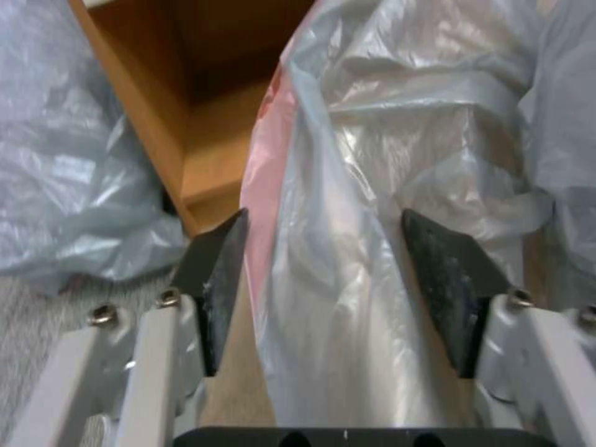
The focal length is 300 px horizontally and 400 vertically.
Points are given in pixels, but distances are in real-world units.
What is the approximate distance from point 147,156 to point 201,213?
0.096 m

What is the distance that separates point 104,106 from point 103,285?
206mm

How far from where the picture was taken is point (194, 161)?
0.469 meters

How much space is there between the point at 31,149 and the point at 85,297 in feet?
0.588

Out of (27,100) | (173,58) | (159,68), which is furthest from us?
(173,58)

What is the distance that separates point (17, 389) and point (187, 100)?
1.303 feet

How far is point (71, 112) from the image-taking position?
38.1 centimetres

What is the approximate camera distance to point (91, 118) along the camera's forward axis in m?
0.394

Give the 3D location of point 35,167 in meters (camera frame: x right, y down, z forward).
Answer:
(-0.332, -0.051, 0.379)

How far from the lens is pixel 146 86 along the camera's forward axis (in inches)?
15.32

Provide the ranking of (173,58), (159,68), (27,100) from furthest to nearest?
(173,58), (159,68), (27,100)

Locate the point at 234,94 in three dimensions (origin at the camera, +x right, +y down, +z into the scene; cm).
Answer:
(-11.3, -17.3, 54.5)

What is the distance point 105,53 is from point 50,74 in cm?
11.7

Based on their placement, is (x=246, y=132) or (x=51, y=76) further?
(x=246, y=132)

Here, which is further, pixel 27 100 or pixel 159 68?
pixel 159 68

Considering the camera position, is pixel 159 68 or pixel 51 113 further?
pixel 159 68

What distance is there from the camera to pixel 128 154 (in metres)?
0.406

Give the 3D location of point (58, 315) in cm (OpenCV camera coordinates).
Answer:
(-36.5, 10.7, 45.6)

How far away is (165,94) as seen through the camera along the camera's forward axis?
0.446m

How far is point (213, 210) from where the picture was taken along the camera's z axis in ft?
1.529

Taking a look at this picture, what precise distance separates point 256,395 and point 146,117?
0.937ft

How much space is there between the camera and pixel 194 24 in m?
0.570

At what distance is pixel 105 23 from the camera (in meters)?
0.319
